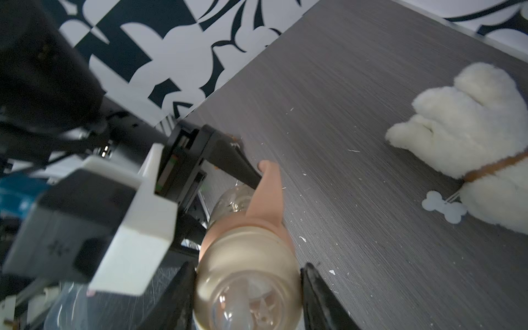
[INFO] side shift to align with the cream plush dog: Right: 11.8 in
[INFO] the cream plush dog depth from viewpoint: 10.3 in
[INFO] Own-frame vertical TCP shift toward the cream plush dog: Up
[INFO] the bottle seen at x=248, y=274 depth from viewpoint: 3.4 in
